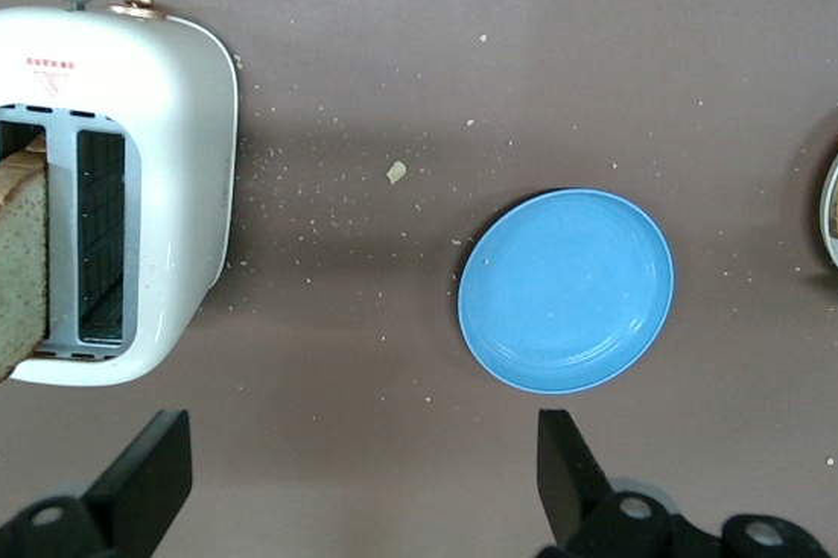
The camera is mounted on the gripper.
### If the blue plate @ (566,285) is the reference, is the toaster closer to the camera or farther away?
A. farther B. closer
B

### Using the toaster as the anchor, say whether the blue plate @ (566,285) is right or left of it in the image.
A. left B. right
B

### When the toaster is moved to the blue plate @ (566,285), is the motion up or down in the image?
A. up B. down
B

